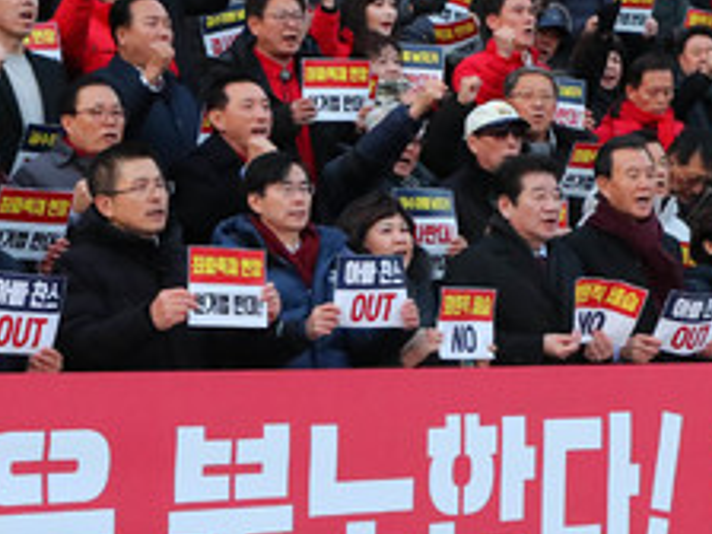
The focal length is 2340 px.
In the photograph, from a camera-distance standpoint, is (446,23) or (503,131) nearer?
(503,131)

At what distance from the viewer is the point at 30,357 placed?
235 inches

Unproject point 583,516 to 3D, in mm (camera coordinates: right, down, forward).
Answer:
(594, 651, 6134)

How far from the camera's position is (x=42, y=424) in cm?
516

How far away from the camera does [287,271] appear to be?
6.80 meters

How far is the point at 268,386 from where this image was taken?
219 inches

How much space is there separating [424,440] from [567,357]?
3.76ft

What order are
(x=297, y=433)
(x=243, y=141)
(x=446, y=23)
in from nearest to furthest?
(x=297, y=433), (x=243, y=141), (x=446, y=23)

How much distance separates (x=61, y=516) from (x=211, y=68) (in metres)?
4.68

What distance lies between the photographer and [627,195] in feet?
25.3

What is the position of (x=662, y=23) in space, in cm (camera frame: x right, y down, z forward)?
(170, -135, 1291)

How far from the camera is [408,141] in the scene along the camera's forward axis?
8410 mm

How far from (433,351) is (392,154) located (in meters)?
1.73

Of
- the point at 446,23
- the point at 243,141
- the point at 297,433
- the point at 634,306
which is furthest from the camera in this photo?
the point at 446,23

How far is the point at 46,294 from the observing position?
582 cm

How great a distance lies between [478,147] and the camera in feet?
28.2

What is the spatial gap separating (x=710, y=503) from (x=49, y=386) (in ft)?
6.91

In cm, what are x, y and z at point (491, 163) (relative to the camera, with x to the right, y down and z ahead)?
(50, -38, 865)

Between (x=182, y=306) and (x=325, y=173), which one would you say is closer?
(x=182, y=306)

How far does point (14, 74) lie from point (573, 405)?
318 cm

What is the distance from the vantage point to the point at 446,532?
232 inches

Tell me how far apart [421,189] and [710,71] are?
3350 millimetres

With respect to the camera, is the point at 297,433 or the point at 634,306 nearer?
the point at 297,433
